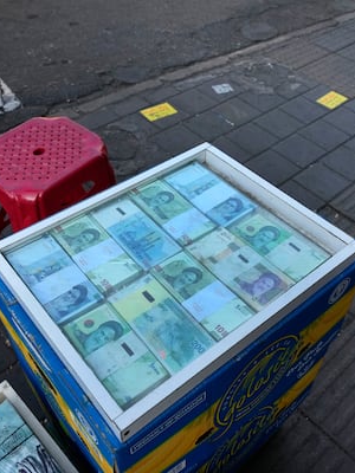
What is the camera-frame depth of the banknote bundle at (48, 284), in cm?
138.0
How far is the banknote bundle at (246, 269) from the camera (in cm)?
143.8
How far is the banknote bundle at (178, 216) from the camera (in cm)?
160.8
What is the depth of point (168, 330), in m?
1.287
